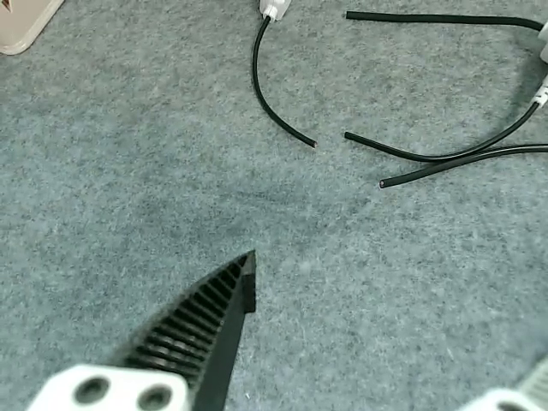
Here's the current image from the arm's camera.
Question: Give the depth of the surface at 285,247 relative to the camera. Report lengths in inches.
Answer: 9.3

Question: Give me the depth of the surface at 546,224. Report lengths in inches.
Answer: 8.5

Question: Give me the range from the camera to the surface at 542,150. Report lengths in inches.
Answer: 9.0

